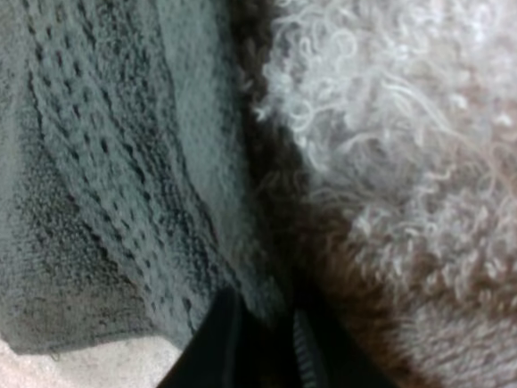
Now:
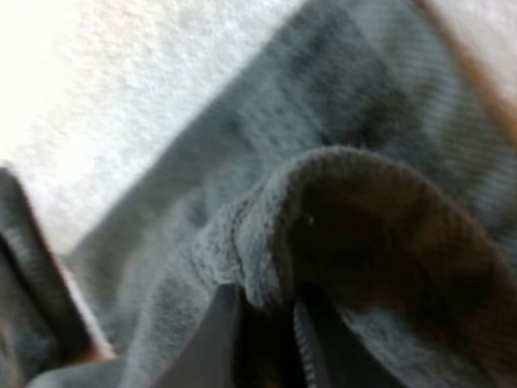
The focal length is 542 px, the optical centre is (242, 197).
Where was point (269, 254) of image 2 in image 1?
moved
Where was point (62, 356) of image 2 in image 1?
out of view
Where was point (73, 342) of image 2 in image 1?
out of view
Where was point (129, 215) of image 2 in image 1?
out of view
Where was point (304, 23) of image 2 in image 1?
out of view
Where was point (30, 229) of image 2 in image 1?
out of view
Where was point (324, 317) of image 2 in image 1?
on the gripper
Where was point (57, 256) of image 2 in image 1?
out of view
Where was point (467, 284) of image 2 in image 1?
out of view
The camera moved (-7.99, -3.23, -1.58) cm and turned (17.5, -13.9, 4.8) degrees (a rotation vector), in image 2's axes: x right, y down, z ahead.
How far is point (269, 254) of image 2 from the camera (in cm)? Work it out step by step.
Match in image 1: it moved, so can't triangulate
Estimated depth ≈ 10.6 cm
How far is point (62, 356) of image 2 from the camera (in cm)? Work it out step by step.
Match in image 1: out of view, so can't triangulate
Estimated depth ≈ 36.4 cm
